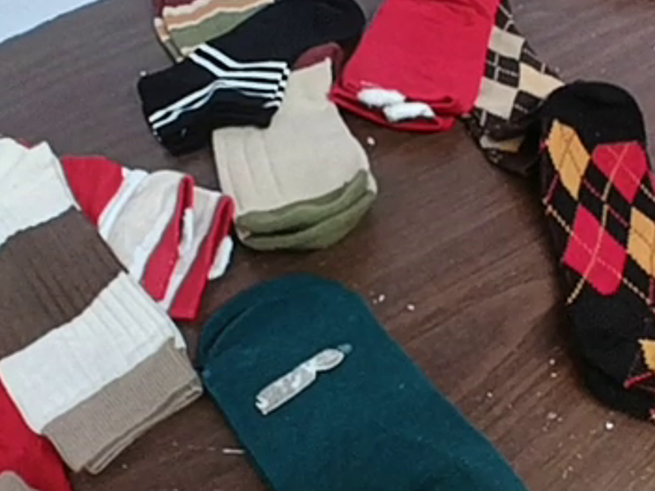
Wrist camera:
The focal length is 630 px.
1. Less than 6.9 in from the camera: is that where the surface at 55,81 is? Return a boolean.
false
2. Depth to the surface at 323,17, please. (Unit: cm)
43.5 cm
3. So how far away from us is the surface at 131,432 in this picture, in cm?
25.8 cm
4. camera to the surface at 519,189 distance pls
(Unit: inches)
13.6 in
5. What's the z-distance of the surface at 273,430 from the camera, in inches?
10.0 in
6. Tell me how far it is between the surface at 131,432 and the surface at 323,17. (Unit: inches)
12.3 in
